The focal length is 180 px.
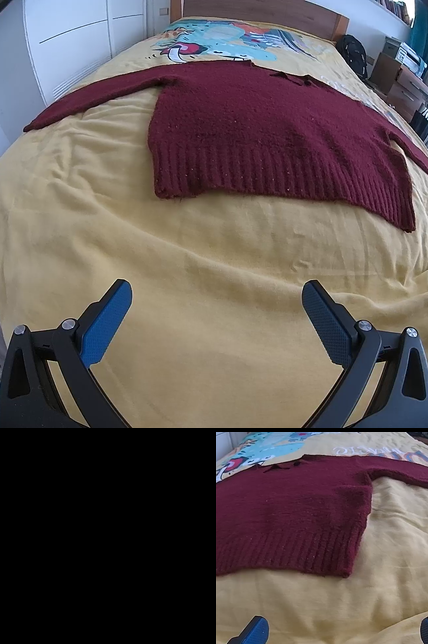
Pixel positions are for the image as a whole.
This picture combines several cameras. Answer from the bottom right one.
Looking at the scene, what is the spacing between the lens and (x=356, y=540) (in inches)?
9.91

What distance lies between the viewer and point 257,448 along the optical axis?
1007mm

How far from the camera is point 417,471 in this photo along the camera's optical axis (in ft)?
1.344

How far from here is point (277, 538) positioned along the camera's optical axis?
0.286 meters

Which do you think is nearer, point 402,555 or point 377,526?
point 402,555

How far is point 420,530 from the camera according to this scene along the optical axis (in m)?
0.272

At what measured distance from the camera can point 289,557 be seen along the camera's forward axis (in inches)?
10.02

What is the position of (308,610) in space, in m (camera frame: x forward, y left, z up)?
(0.205, 0.017, -0.085)

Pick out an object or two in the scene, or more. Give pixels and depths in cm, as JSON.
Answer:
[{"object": "yellow bedspread", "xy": [423, 569], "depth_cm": 21.8}]

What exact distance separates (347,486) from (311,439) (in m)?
0.750

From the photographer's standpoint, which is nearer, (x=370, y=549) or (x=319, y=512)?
(x=370, y=549)

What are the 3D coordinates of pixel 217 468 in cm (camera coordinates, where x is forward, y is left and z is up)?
(87.1, 60.3, 41.1)

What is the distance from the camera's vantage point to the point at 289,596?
0.220 m

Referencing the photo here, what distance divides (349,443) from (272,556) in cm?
71.0

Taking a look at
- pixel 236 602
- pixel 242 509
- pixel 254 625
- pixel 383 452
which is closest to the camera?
pixel 254 625

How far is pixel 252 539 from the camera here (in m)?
0.294

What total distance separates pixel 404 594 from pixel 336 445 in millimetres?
721

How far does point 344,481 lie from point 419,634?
336mm
